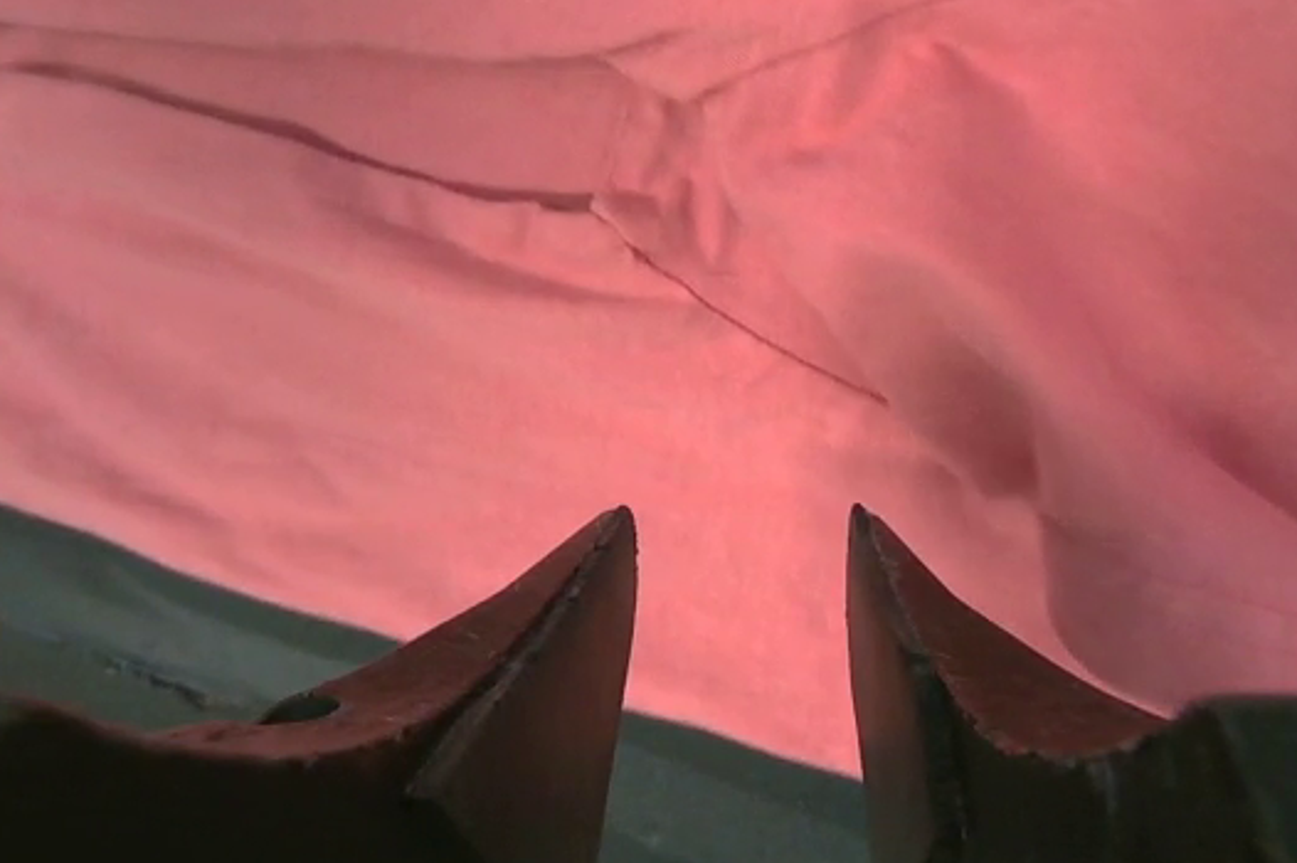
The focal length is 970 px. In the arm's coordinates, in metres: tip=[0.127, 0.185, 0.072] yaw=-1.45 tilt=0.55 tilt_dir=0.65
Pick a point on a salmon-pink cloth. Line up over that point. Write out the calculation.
Salmon-pink cloth: pixel (1051, 196)
Where the gripper would land: (838, 396)
Error right in the picture ≈ 0.039 m
Error up in the picture ≈ 0.044 m
Picture right, in the arm's axes = (cos(yaw), sin(yaw)) = (cos(-1.45), sin(-1.45)) = (0.121, -0.993)
Picture up, in the arm's axes = (-sin(yaw), cos(yaw)) = (0.993, 0.121)
Move = error right × picture right + error up × picture up = 0.039 × (0.121, -0.993) + 0.044 × (0.993, 0.121) = (0.048, -0.033) m
New position = tip + move = (0.127, 0.185) + (0.048, -0.033) = (0.175, 0.152) m
Length of the move = √(0.048² + (-0.033)²) = 0.058 m
Lined up already (within 0.02 m)? 0.058 ≥ 0.02, so no
